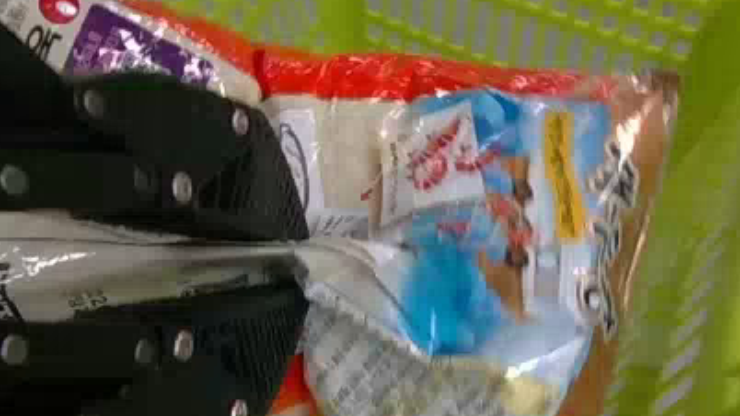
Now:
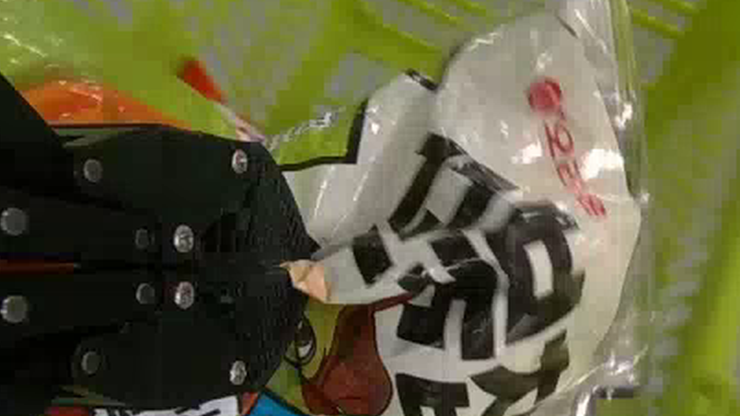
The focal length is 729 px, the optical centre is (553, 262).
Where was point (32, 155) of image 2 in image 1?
on the gripper
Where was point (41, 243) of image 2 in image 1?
on the gripper
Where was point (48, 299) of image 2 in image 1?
on the gripper
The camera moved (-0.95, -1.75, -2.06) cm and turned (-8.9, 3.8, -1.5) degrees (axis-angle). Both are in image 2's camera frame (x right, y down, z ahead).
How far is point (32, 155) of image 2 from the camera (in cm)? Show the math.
Match in image 1: it moves with the camera, so can't triangulate
Depth ≈ 10.3 cm
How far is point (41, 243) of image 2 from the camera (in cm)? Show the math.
Match in image 1: it moves with the camera, so can't triangulate
Depth ≈ 10.3 cm
